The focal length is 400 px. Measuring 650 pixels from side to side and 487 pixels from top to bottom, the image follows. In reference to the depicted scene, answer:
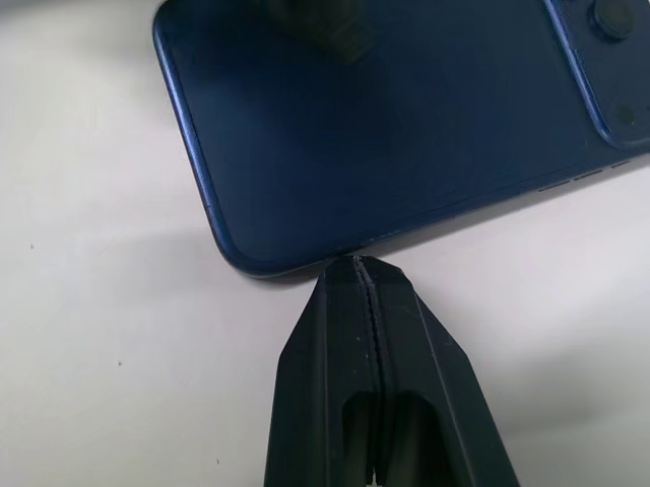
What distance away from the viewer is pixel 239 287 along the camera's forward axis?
100mm

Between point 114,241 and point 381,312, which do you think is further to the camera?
point 114,241

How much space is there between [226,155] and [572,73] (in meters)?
0.10

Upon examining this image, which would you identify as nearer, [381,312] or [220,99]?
[381,312]

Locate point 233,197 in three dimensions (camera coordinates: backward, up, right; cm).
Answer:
(-9.9, 1.1, -2.1)

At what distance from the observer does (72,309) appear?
0.10 meters

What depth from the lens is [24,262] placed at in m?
0.10

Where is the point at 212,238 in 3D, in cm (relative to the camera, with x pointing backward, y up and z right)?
(-10.2, 0.1, -2.7)

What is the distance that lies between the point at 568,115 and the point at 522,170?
0.90 inches

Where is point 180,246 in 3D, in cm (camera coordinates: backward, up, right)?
(-10.1, -0.1, -3.5)

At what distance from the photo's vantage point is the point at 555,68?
114mm

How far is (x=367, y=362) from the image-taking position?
2.37 inches

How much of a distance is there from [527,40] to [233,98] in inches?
3.38

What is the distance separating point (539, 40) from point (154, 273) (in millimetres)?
125

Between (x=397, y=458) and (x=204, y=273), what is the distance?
0.06 m

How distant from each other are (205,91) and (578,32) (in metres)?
0.11

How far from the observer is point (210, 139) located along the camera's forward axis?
100 millimetres

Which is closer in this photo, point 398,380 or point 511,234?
point 398,380

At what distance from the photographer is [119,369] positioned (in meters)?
0.10

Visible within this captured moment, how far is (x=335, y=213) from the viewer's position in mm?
101

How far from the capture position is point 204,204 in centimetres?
10.0
